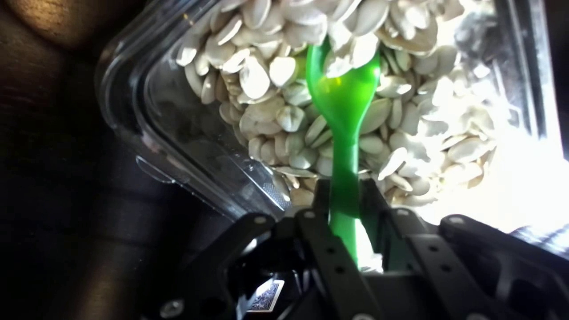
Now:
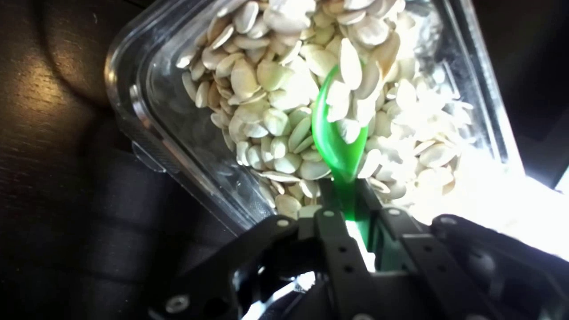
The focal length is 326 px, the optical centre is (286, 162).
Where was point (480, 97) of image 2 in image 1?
[530, 99]
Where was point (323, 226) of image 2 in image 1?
on the gripper
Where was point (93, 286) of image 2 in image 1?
[106, 248]
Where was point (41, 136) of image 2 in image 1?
[35, 110]
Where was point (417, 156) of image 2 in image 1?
[445, 151]
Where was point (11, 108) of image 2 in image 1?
out of view
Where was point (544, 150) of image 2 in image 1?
out of view
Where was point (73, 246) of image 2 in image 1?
[82, 214]
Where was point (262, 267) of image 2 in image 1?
on the gripper
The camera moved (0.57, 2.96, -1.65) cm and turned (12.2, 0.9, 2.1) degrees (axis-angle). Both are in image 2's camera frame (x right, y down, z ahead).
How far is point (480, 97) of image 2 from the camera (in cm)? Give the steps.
Match in image 1: (530, 99)
Lens distortion: small
Without the rotation = (530, 99) rotated by (-12.2, -0.9, -2.1) degrees = (516, 161)
Shift in y = 161 - 97 = 64 px
Pixels from centre = 161 - 162 = -1 px
Depth = (focal length * move down - pixels from centre * move ahead) / shift = (326 * 2.96 - (-1) * (-1.65)) / 64 = (964.96 - 1.65) / 64 = 963.31 / 64 = 15.1 cm
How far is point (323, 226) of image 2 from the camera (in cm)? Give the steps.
Match in image 1: it moves with the camera, so can't triangulate
Depth by eye: about 11.8 cm
